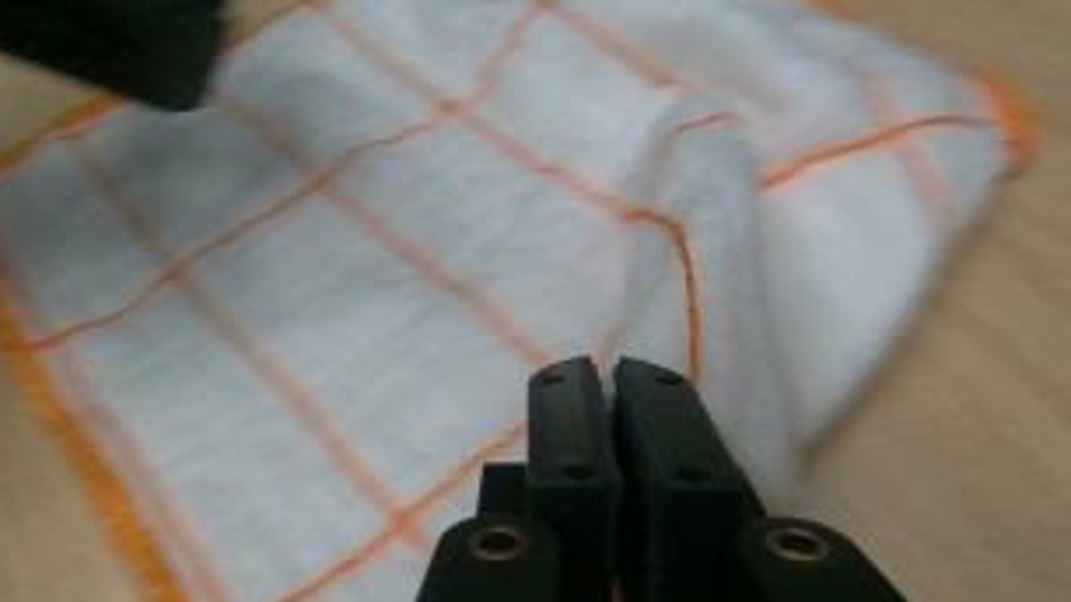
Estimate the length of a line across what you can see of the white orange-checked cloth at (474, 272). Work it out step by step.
Physical span ≈ 24.8 cm
Opposite edges: (54, 424), (996, 85)
Apparent span = √((996 - 54)² + (424 - 85)²) = 1001 px
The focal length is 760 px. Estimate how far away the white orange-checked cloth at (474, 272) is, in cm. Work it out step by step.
Distance from the camera = focal length × physical span / apparent span = 760 × 24.8 / 1001 = 18.8 cm
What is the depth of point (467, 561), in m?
0.07
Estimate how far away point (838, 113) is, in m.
0.19
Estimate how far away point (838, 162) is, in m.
0.18
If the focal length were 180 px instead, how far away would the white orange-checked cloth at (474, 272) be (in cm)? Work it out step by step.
Distance from the camera = focal length × physical span / apparent span = 180 × 24.8 / 1001 = 4.5 cm
